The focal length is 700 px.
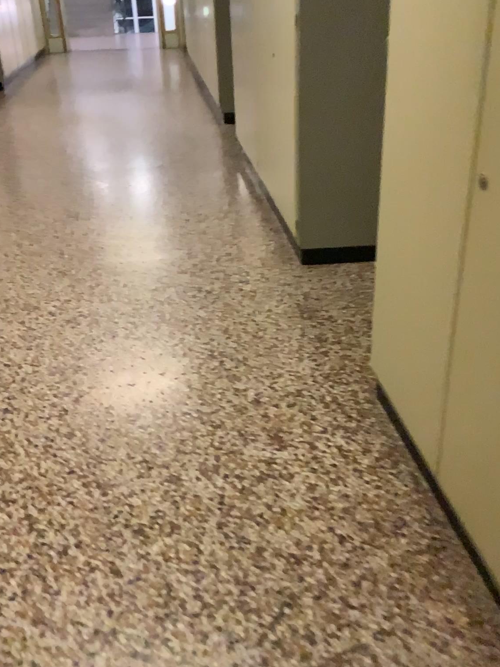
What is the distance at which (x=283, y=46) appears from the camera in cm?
348

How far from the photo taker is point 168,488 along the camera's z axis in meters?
2.10

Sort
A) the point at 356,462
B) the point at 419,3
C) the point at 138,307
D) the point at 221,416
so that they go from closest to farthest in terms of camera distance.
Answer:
the point at 419,3 → the point at 356,462 → the point at 221,416 → the point at 138,307

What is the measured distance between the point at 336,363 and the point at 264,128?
6.17 ft

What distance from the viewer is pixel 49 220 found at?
4.45 metres

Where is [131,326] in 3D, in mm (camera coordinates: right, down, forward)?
(-521, -29, 3103)

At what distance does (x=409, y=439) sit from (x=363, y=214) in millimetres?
1640

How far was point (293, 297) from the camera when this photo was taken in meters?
3.32

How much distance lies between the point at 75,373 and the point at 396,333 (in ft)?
4.27

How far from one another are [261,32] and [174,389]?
7.62 ft

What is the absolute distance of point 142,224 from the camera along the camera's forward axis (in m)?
4.34

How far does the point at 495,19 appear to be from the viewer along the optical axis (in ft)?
4.31

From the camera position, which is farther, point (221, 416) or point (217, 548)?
point (221, 416)

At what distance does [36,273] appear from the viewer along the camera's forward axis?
3.70 m

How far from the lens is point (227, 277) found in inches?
140

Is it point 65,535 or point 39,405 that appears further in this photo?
point 39,405

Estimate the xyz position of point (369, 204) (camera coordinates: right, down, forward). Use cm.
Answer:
(59, -63, 344)

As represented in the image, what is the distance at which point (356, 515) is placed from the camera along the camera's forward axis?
6.42 feet

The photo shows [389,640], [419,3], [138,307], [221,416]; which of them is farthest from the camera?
[138,307]

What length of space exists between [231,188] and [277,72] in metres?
1.40

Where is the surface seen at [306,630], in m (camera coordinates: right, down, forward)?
(0.13, 0.69, 1.61)

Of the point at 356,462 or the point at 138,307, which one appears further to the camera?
the point at 138,307

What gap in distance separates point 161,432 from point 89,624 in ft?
2.60
